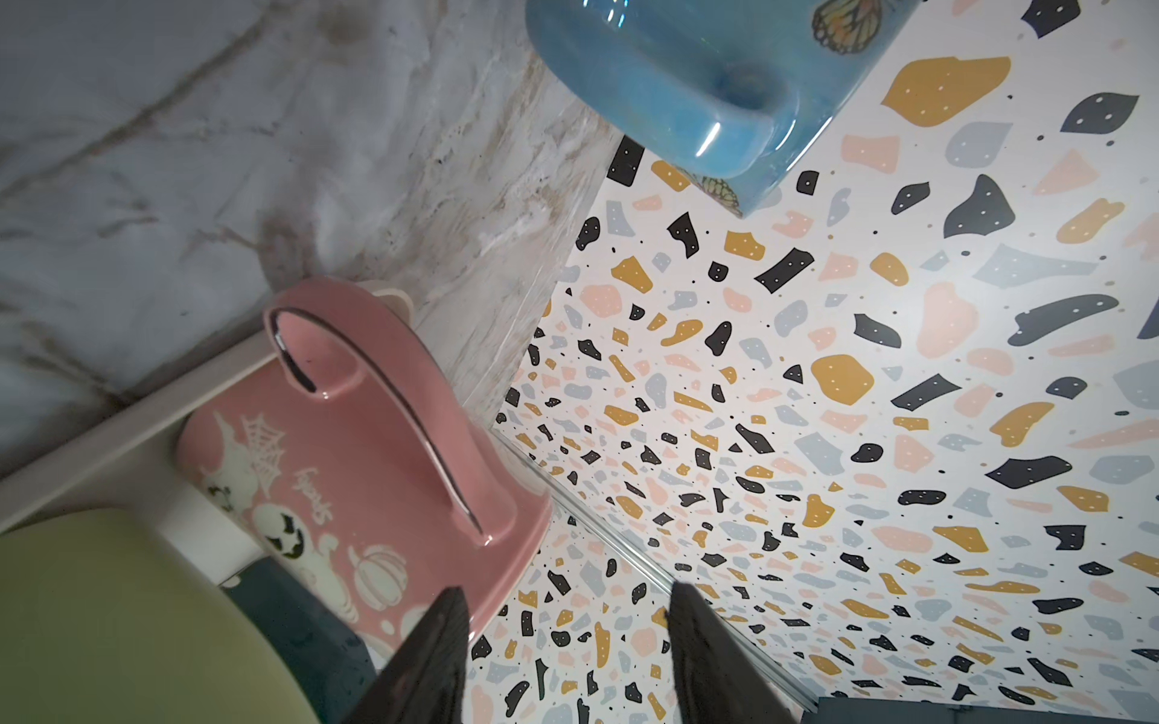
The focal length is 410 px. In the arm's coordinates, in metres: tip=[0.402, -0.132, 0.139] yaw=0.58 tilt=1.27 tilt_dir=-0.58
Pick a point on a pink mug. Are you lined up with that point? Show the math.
Pink mug: at (340, 454)
Where the gripper would land, going straight down: (134, 254)
Gap right in the image ≈ -0.023 m (as if seen from straight overhead; perspective puts the point's pixel right of the landing spot)
Gap up in the image ≈ -0.040 m
Image right, in the arm's axes = (cos(yaw), sin(yaw)) = (cos(0.58), sin(0.58)) = (0.836, 0.548)
Image up, in the arm's axes = (-sin(yaw), cos(yaw)) = (-0.548, 0.836)
Move = gap right × image right + gap up × image up = -0.023 × (0.836, 0.548) + (-0.040) × (-0.548, 0.836) = (0.003, -0.046) m
New position = tip + move = (0.402, -0.132) + (0.003, -0.046) = (0.405, -0.178) m
Length of the move = √(0.003² + (-0.046)²) = 0.046 m
Lined up (within 0.02 m)? 0.046 ≥ 0.02, so no
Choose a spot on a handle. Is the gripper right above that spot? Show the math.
Handle: at (344, 342)
Where the gripper would land, going straight down: (134, 254)
Gap right in the image ≈ 0.011 m
Gap up in the image ≈ -0.013 m
Image right, in the arm's axes = (cos(yaw), sin(yaw)) = (cos(0.58), sin(0.58)) = (0.836, 0.548)
Image up, in the arm's axes = (-sin(yaw), cos(yaw)) = (-0.548, 0.836)
Move = gap right × image right + gap up × image up = 0.011 × (0.836, 0.548) + (-0.013) × (-0.548, 0.836) = (0.016, -0.005) m
New position = tip + move = (0.402, -0.132) + (0.016, -0.005) = (0.418, -0.137) m
Length of the move = √(0.016² + (-0.005)²) = 0.017 m
Lined up (within 0.02 m)? 0.017 < 0.02, so yes
